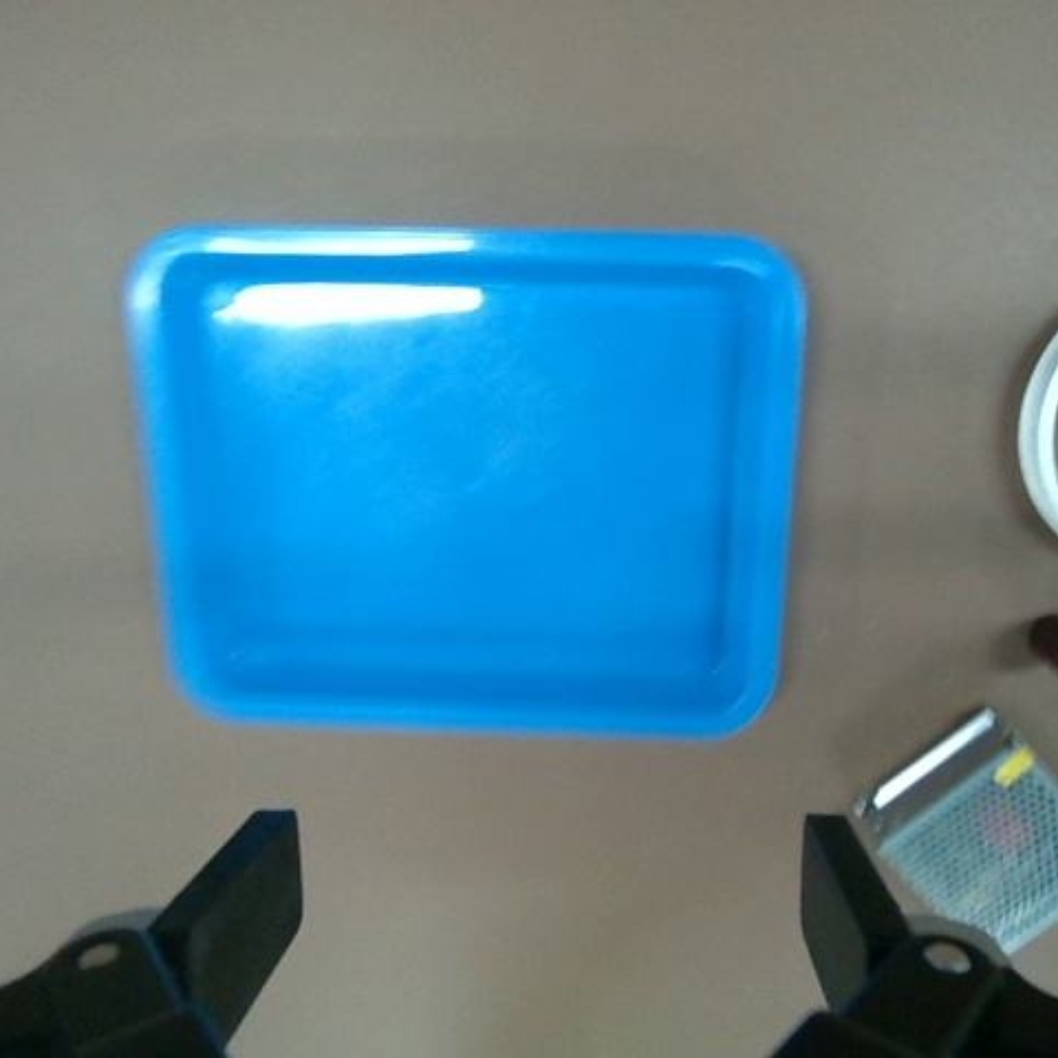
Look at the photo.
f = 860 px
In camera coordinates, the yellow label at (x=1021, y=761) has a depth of 47 centimetres.
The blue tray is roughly 34 centimetres across.
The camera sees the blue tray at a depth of 47 centimetres.
